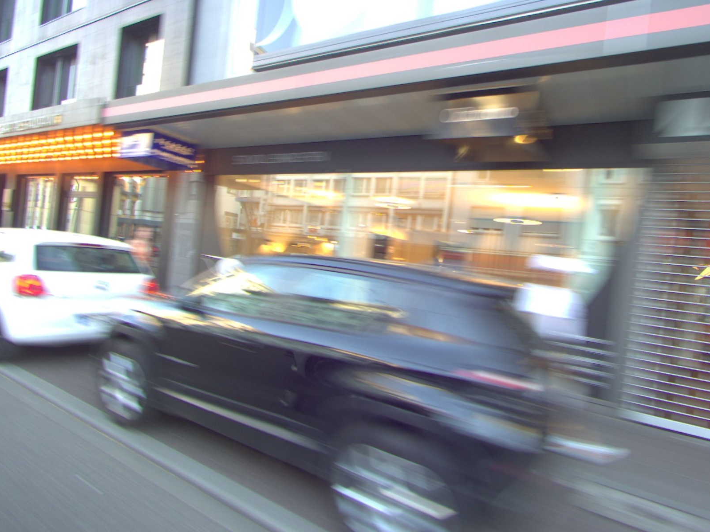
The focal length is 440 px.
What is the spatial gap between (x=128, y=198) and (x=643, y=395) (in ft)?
39.2

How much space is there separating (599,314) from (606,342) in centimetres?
34

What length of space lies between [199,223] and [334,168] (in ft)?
12.3

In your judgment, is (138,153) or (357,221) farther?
(138,153)

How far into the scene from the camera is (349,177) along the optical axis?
7.76m

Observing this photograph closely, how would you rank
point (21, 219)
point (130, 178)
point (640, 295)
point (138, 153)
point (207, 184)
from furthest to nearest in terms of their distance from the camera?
point (21, 219)
point (130, 178)
point (207, 184)
point (138, 153)
point (640, 295)

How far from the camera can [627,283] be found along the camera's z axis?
4976 mm

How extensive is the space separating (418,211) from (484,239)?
1881 mm

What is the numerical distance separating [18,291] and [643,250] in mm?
6940

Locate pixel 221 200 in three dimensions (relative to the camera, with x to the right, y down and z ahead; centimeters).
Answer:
(-303, -144, 1029)

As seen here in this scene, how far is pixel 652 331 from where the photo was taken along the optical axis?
5.60 m

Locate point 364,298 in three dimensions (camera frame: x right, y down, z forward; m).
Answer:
(0.06, 0.18, 2.50)

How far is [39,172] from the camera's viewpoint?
48.0 ft

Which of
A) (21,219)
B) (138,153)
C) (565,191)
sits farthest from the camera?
(21,219)

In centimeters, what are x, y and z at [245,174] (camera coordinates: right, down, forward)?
(-218, -178, 902)

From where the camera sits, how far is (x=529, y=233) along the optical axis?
10735 millimetres

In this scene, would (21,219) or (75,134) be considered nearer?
(75,134)

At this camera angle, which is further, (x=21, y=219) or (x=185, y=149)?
(x=21, y=219)

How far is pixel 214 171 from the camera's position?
959 cm

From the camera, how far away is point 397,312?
95.1 inches

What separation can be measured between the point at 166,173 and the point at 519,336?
1017 centimetres

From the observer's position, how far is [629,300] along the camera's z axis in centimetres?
498

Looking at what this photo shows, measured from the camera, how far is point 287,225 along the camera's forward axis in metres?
12.1
